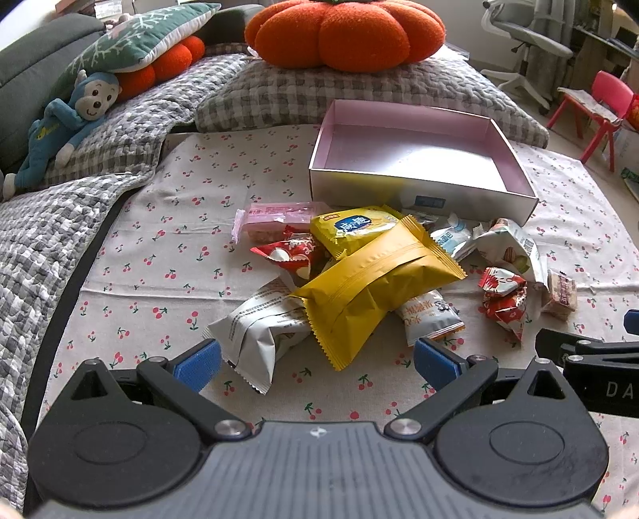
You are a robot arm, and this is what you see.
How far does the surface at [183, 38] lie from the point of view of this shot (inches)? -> 20.0 inches.
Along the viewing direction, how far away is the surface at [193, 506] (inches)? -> 1.4 inches.
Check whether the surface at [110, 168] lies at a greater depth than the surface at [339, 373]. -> Yes.
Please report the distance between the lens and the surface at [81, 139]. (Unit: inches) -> 16.3 inches.
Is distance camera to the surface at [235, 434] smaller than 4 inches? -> Yes.
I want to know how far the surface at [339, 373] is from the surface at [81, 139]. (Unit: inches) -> 24.9 inches.
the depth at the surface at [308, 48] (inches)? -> 14.3 inches.
